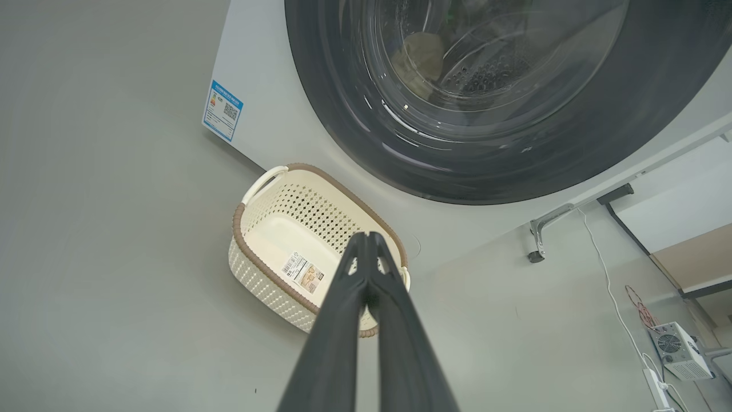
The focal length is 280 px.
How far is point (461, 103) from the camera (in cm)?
42.4
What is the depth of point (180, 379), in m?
0.37
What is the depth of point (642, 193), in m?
2.66
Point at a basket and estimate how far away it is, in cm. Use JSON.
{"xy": [268, 229], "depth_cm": 56.5}
